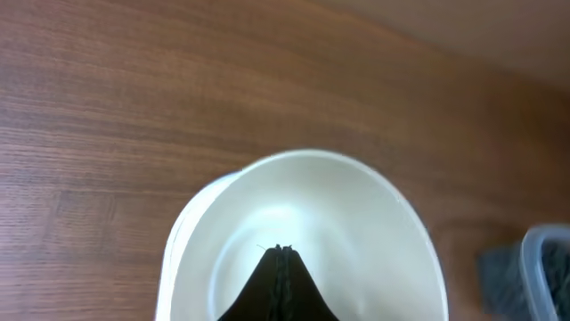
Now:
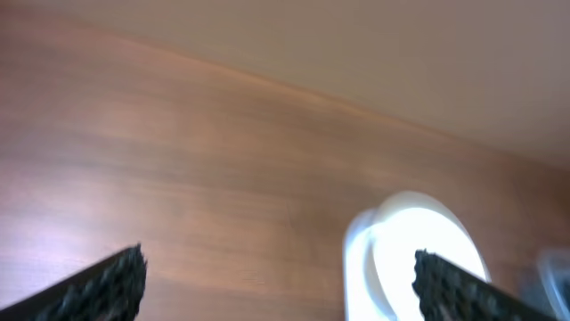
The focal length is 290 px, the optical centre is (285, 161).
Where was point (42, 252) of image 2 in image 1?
out of view
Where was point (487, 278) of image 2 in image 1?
[438, 263]
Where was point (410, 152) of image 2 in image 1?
[335, 67]
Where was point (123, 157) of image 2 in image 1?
out of view
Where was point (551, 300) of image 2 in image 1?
[532, 303]
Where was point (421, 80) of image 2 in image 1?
out of view
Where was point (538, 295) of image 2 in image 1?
[510, 290]
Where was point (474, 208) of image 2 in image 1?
[429, 155]
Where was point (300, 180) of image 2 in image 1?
[100, 109]
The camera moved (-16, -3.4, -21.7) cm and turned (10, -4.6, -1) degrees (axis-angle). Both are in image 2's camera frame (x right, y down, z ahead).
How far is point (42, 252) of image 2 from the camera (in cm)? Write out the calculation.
Same point in image 1: out of view, so can't triangulate
Depth by eye: about 32.5 cm
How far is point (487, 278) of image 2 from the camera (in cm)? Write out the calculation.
Same point in image 1: (438, 263)
Lens distortion: small
With the camera's turn undone = (438, 263) rotated by (-10, 4.6, 1) degrees = (482, 335)
Shift in y = 335 - 278 = 57 px
Pixels from centre = 335 - 161 = 174 px
Depth = (focal length * move down - pixels from centre * move ahead) / shift = (290 * (-3.4) - 174 * (-21.7)) / 57 = (-986 - (-3775.8)) / 57 = 2789.8 / 57 = 48.9 cm
